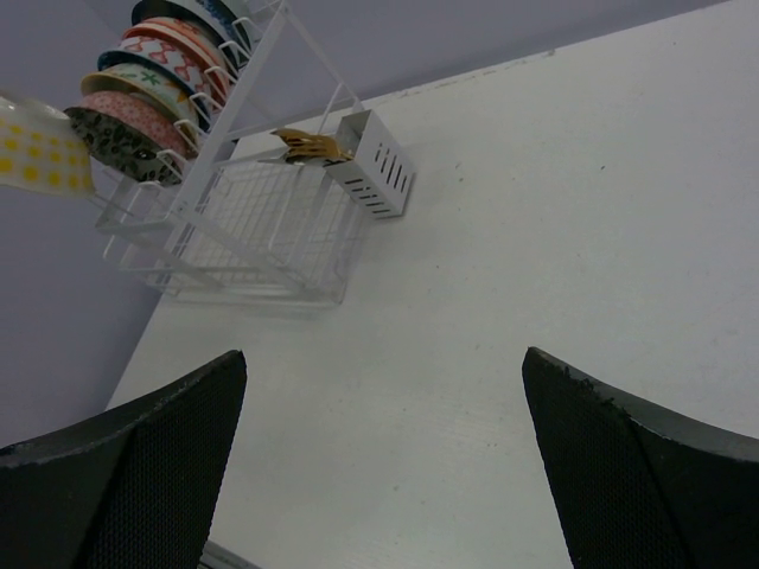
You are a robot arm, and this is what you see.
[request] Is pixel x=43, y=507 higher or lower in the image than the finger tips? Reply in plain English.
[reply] Pixel x=43, y=507 is lower in the image.
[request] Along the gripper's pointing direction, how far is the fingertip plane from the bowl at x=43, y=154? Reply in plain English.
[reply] 0.265m more.
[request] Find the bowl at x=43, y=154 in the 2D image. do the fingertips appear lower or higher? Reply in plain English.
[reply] The fingertips are lower in the 2D image.
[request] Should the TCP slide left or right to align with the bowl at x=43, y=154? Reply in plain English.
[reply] Going by the photo, left.
